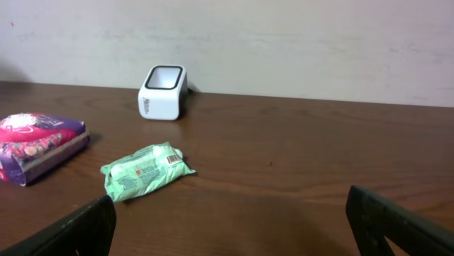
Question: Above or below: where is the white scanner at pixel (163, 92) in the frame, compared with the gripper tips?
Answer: above

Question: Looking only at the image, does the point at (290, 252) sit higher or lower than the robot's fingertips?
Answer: lower

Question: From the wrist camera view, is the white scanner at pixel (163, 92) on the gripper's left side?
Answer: yes

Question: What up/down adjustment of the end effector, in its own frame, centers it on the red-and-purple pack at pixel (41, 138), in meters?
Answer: down by 0.084 m

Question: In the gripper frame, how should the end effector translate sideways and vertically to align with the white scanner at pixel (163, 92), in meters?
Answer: left by 0.128 m and down by 0.059 m

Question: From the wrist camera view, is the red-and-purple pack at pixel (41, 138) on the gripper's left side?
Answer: yes

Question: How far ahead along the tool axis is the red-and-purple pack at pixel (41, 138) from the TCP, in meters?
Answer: 0.226 m

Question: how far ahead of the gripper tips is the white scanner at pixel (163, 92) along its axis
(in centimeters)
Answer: 38.6 cm

